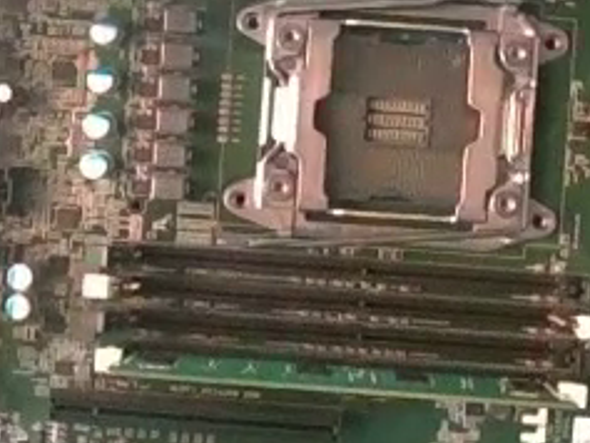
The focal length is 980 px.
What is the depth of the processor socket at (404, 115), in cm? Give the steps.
Physical span ≈ 8.3 cm
Opposite edges: (262, 111), (531, 120)
Span in the image = √((531 - 262)² + (120 - 111)²) = 269 px
Distance = focal length × physical span / span in the image = 980 × 8.3 / 269 = 30.2 cm
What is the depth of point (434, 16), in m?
0.307
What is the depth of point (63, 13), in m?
0.311
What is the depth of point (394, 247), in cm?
30.6
